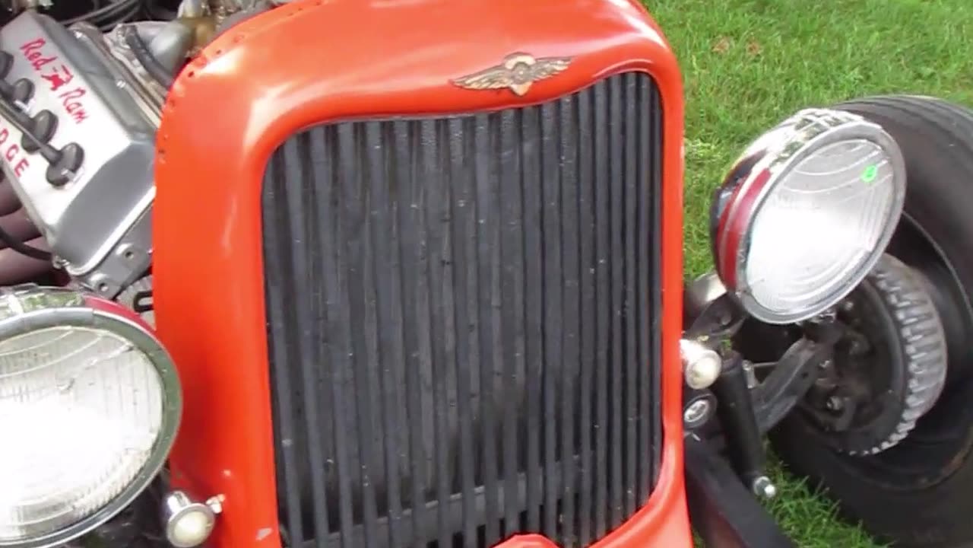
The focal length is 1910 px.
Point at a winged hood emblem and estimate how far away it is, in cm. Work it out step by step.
Pixel: (514, 73)
Edges: (454, 83), (570, 62)
Size in pixels = √((570 − 454)² + (83 − 62)²) = 118 px
Physical size ≈ 9.6 cm
Distance from the camera = focal length × physical size ÷ size in pixels = 1910 × 9.6 ÷ 118 = 155.4 cm
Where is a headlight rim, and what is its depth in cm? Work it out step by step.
Pixel: (761, 186)
Edges: (726, 286), (857, 114)
Size in pixels = √((857 − 726)² + (286 − 114)²) = 216 px
Physical size ≈ 19.2 cm
Distance from the camera = focal length × physical size ÷ size in pixels = 1910 × 19.2 ÷ 216 = 169.8 cm
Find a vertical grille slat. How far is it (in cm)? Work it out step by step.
Pixel: (601, 299)
Edges: (601, 85), (601, 533)
Size in pixels = 533 − 85 = 448 px
Physical size ≈ 39.2 cm
Distance from the camera = focal length × physical size ÷ size in pixels = 1910 × 39.2 ÷ 448 = 167.1 cm
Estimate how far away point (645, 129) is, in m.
1.656
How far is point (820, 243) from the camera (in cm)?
175.0
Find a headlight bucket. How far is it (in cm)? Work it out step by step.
Pixel: (806, 212)
Edges: (742, 304), (872, 123)
Size in pixels = √((872 − 742)² + (304 − 123)²) = 223 px
Physical size ≈ 20.2 cm
Distance from the camera = focal length × physical size ÷ size in pixels = 1910 × 20.2 ÷ 223 = 173.0 cm
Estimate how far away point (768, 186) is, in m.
1.674
